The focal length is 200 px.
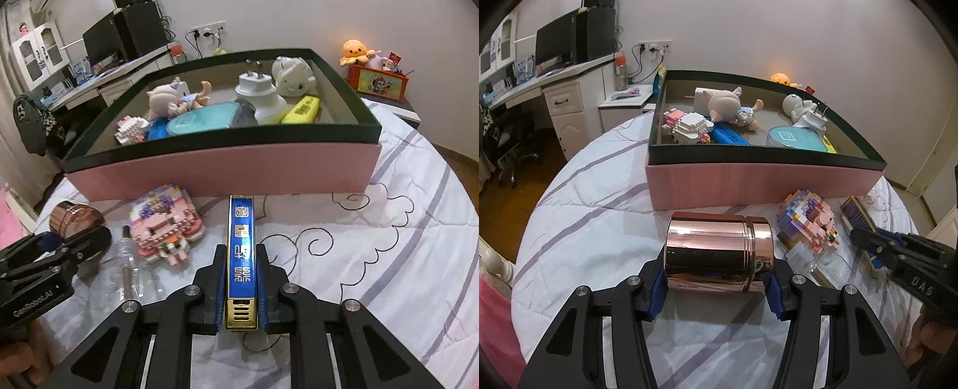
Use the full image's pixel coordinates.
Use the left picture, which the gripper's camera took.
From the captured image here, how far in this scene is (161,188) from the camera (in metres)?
0.15

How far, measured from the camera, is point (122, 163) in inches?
5.55

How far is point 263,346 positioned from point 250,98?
0.19 meters

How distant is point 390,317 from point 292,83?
0.26 m

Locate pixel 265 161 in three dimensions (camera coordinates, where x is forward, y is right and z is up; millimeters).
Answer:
(130, 17, 21)

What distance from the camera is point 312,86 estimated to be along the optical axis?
0.23 m

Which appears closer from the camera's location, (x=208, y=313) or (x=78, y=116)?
(x=208, y=313)

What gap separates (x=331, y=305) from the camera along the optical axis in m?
0.07

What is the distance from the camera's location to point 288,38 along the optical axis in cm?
93.1

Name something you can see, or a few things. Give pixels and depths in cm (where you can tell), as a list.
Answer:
- clear plastic case [126,264]
- pink brick model [166,228]: 12.8 cm
- pink box [229,171]: 13.9 cm
- flat blue-and-gold box [241,257]: 10.2 cm

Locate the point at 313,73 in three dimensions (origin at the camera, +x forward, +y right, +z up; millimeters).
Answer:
(244, 107, 175)

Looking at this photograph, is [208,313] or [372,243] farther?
[372,243]

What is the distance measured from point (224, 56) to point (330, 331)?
1.136ft

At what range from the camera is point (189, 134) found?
12.0 centimetres

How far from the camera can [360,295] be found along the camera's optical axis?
0.312 ft

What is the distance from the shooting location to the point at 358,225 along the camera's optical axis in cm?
12.4

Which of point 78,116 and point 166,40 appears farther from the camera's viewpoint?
point 78,116

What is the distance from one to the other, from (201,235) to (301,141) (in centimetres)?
9.0
